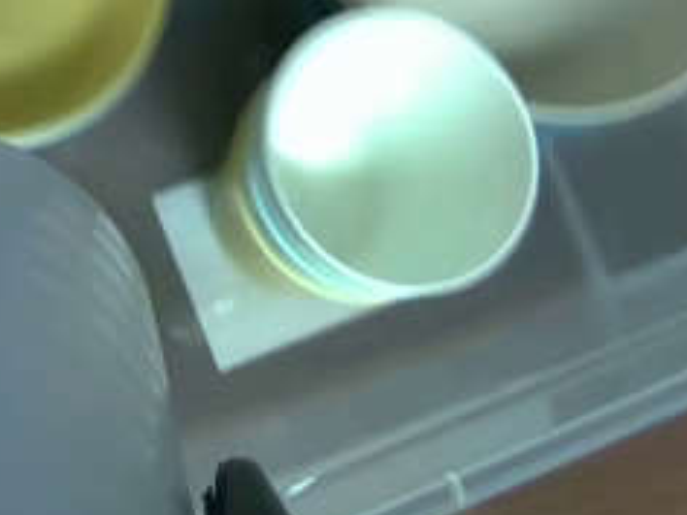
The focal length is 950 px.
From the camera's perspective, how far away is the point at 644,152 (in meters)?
0.431

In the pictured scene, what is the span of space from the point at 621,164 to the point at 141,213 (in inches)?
8.14

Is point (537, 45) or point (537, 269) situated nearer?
point (537, 45)

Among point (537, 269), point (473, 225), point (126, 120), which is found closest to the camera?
point (473, 225)

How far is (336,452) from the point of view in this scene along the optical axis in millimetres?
373

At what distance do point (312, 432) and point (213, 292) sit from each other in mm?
65

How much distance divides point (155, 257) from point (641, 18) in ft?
0.651

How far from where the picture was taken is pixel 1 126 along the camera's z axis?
11.66 inches

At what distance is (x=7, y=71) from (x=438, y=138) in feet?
0.503

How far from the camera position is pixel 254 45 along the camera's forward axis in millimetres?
380

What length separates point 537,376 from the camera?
1.325 ft

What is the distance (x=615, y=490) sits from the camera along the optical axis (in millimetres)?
410

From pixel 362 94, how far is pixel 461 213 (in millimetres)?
43

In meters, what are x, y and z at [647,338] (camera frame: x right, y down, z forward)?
(0.122, 0.032, 0.422)

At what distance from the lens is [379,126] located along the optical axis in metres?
0.279

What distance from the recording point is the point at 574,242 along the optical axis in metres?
0.416

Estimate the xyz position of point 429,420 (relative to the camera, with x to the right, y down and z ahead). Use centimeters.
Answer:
(3.1, 6.3, 38.7)

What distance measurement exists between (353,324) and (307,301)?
0.069ft

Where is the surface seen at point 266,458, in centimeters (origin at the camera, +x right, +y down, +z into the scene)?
(-3.1, 7.5, 36.4)

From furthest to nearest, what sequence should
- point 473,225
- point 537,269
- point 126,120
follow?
point 537,269
point 126,120
point 473,225

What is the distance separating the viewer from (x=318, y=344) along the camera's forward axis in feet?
1.232
